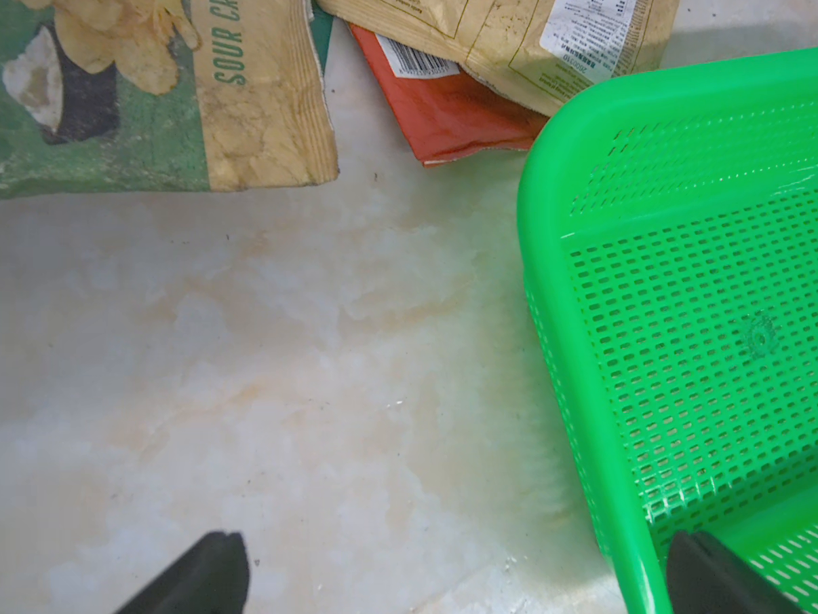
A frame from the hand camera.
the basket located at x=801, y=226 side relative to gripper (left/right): Right.
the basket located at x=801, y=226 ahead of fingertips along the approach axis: 243 millimetres.
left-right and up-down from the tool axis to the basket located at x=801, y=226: Right: 255 millimetres, down: 24 millimetres.
